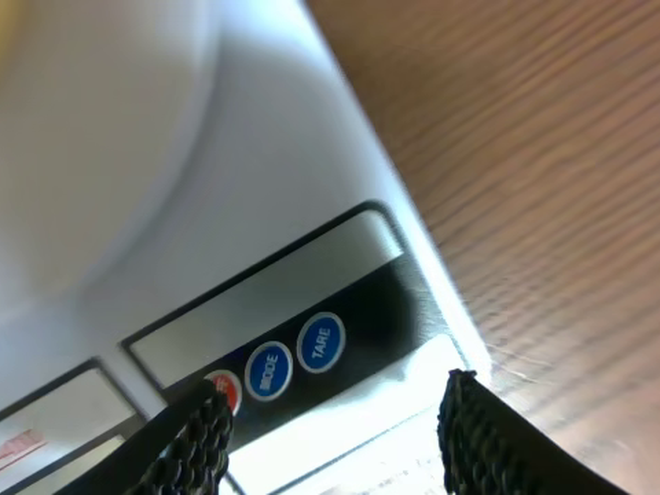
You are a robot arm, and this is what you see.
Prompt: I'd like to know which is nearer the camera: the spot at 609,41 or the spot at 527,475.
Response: Of the two, the spot at 609,41 and the spot at 527,475, the one nearest the camera is the spot at 527,475.

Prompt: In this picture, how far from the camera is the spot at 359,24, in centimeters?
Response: The spot at 359,24 is at a depth of 11.7 cm.

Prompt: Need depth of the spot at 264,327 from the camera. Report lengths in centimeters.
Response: Seen from the camera, the spot at 264,327 lies at a depth of 10.4 cm.

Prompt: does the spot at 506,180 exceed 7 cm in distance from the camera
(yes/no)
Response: Yes.

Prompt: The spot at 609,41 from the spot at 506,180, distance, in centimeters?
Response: The Euclidean distance from the spot at 609,41 to the spot at 506,180 measures 4.7 cm.

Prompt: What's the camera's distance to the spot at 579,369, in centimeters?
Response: The spot at 579,369 sits 13.2 cm from the camera.

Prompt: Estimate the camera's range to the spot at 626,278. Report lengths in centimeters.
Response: The image puts the spot at 626,278 at a depth of 12.9 cm.

